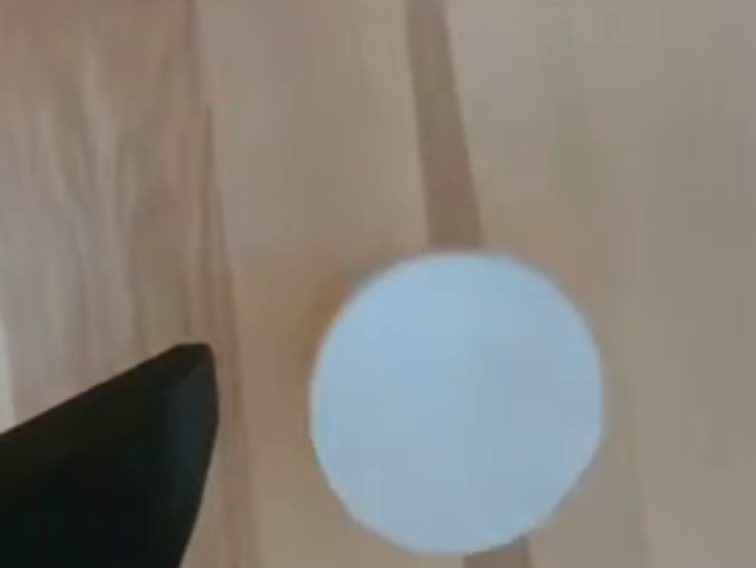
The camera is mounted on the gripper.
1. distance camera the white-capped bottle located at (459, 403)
0.133 m
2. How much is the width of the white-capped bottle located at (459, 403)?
0.045 m
